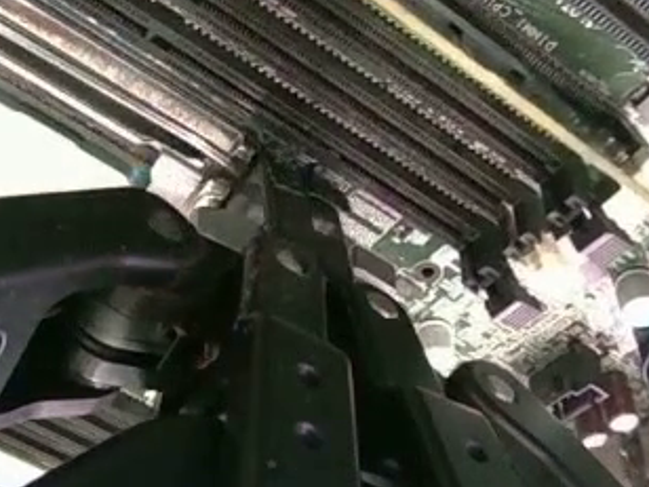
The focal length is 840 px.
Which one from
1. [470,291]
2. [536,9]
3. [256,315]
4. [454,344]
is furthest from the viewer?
[454,344]

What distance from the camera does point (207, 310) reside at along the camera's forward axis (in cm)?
11.4

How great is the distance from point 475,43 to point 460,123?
14mm

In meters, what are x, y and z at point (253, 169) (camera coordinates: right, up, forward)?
(-0.013, 0.013, 0.149)

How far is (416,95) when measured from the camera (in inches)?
5.71

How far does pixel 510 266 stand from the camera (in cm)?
15.4

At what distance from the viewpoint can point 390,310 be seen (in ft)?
0.420

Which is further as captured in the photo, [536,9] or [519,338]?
[519,338]

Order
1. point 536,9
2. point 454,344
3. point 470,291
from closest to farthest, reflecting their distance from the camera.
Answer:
point 536,9
point 470,291
point 454,344

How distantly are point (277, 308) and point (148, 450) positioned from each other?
0.105ft

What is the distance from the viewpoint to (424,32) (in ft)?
0.454

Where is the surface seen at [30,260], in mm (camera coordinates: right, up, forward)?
(-32, -2, 88)

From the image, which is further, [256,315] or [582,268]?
[582,268]

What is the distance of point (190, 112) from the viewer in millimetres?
149

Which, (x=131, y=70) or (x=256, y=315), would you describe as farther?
(x=131, y=70)

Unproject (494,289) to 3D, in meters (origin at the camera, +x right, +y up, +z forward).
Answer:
(0.030, -0.008, 0.157)

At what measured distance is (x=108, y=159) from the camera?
15.1 cm

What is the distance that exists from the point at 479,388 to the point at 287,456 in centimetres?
4.7

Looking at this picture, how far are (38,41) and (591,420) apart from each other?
13.7 cm

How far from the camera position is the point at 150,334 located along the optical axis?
109mm

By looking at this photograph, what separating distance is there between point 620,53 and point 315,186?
55 millimetres

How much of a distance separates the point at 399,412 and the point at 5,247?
0.049m

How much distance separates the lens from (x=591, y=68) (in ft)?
0.469
